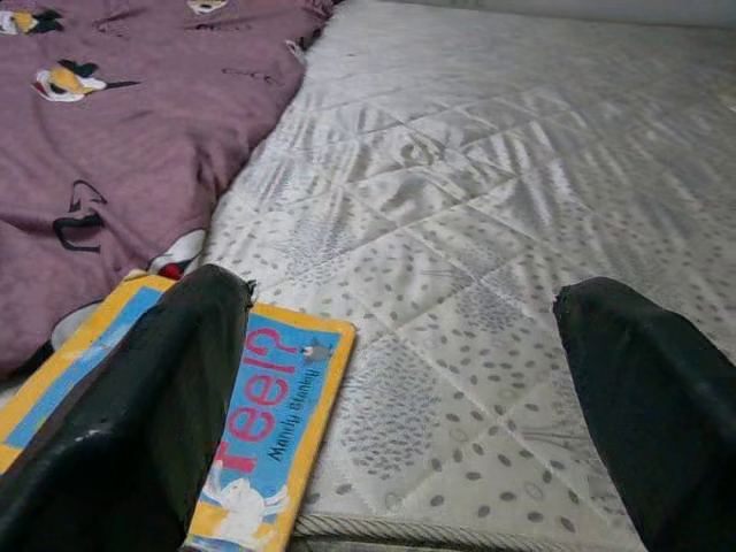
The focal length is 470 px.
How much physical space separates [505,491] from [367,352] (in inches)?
5.10

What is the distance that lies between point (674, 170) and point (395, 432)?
544mm

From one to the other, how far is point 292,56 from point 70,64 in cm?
32.9

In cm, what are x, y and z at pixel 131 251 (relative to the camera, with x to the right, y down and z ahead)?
(-19.5, -1.7, 38.1)

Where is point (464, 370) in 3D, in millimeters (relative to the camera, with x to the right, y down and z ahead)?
(69, 72, 339)

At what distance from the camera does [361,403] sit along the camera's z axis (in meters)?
0.315

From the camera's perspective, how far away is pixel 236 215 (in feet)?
1.524

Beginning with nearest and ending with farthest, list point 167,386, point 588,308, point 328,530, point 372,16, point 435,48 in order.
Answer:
point 167,386 < point 588,308 < point 328,530 < point 435,48 < point 372,16

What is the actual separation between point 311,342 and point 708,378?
0.294m

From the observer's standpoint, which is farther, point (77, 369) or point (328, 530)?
point (77, 369)

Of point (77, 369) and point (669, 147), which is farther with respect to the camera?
point (669, 147)

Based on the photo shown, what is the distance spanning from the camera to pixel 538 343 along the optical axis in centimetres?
36.3

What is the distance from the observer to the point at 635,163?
61.5cm

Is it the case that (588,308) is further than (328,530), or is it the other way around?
(328,530)

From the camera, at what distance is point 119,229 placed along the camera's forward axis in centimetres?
38.8

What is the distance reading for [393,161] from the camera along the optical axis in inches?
22.43

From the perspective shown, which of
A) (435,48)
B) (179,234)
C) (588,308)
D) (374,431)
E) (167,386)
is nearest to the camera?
(167,386)

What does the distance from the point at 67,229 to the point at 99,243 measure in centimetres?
3.1

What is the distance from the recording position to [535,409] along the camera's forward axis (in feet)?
1.047

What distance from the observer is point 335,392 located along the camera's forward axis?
0.309 metres

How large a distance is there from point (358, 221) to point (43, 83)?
49.7 centimetres

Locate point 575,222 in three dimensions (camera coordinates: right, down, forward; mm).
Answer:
(220, -53, 497)

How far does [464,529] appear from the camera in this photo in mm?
259
